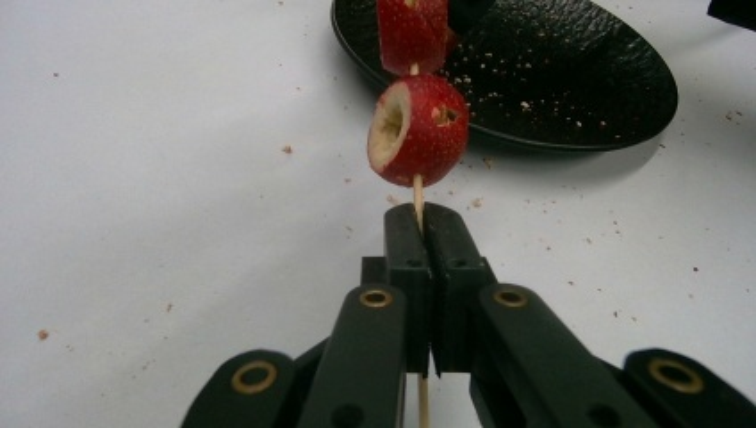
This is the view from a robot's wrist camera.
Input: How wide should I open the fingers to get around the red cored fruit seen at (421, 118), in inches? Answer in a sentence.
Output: In reality, the red cored fruit seen at (421, 118) is 1 in wide.
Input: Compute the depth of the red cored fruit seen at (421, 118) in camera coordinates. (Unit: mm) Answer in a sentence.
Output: The z-distance from the camera to the red cored fruit seen at (421, 118) is 84 mm.
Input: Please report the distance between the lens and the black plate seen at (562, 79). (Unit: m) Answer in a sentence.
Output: The distance from the camera to the black plate seen at (562, 79) is 0.24 m.
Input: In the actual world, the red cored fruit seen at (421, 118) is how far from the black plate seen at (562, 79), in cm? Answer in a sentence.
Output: The red cored fruit seen at (421, 118) and the black plate seen at (562, 79) sit about 19 cm from each other.
